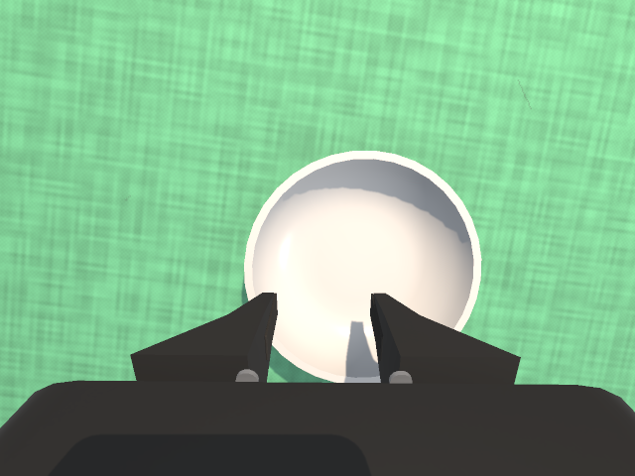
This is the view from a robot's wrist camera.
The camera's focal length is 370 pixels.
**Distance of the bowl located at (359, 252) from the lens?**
15.7cm from the camera.

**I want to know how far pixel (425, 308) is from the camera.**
Depth: 15.5cm.

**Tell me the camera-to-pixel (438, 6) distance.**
Approximately 15.1cm.

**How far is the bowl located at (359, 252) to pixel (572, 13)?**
It comes to 13.2cm.

